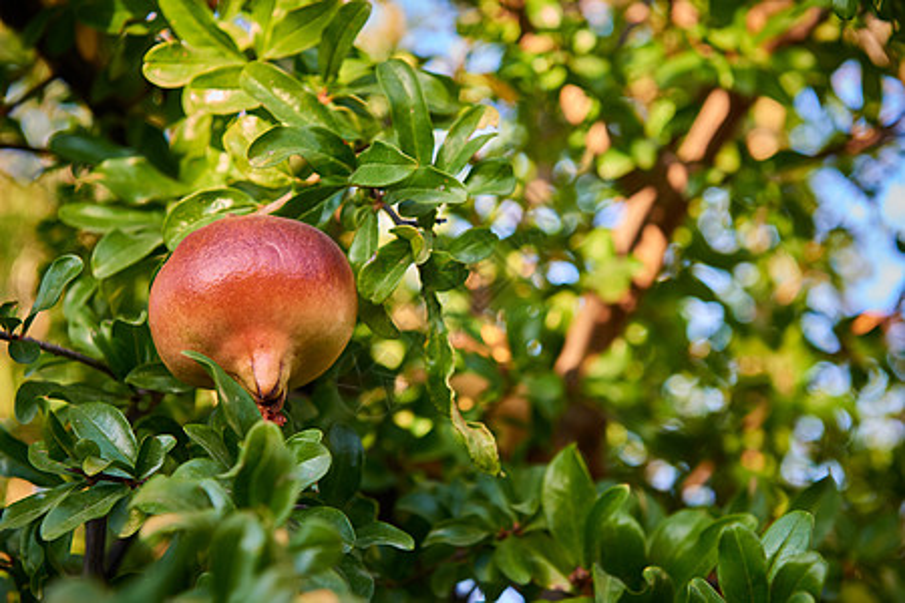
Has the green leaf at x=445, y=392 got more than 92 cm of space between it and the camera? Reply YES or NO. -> NO
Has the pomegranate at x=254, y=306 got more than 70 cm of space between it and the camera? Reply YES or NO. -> NO
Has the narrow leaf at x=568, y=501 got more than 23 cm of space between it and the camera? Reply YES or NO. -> YES
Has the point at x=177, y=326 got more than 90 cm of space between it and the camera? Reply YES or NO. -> NO
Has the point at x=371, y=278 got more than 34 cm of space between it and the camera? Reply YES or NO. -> YES
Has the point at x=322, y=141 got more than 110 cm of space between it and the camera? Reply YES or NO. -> NO
